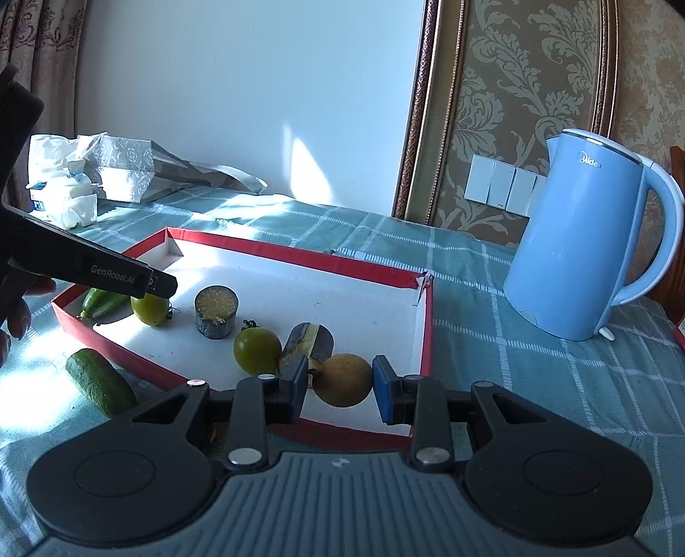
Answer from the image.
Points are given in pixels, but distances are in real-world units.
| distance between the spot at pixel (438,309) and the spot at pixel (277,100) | 61.6 centimeters |
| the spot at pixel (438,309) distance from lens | 33.0 centimeters |
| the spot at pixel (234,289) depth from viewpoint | 31.0 centimeters |
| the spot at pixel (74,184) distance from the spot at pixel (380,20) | 69.1 centimeters |
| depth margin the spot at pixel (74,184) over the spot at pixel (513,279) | 6.9 centimeters |
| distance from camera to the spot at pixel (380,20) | 49.1 centimeters |
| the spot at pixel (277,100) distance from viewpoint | 65.4 centimeters |
